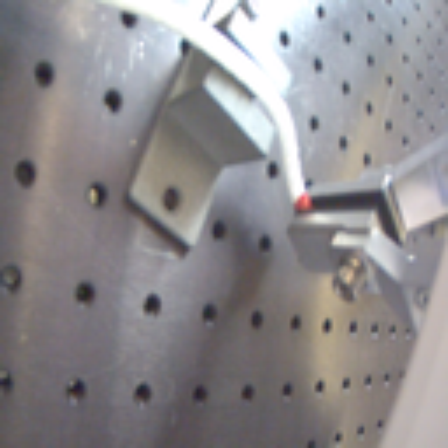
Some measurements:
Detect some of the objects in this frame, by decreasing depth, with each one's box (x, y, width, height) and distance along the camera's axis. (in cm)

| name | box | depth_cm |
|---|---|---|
| gray metal bracket | [130, 49, 143, 199] | 12.3 |
| metal screw | [0, 266, 21, 24] | 11.1 |
| white cable | [102, 0, 202, 203] | 10.1 |

